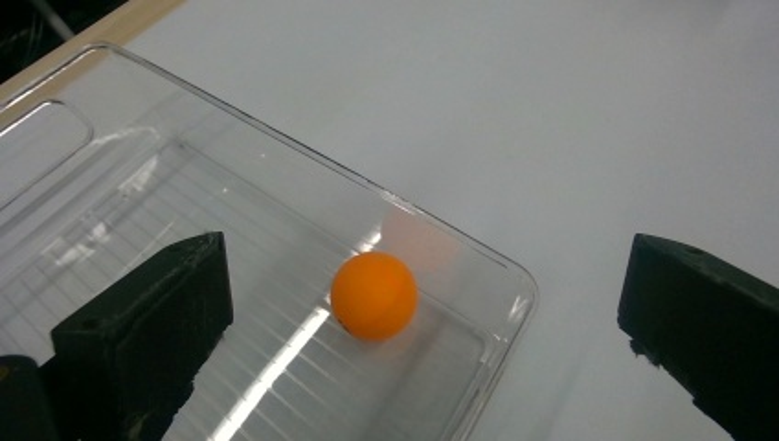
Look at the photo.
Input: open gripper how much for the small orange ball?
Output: 3.7 cm.
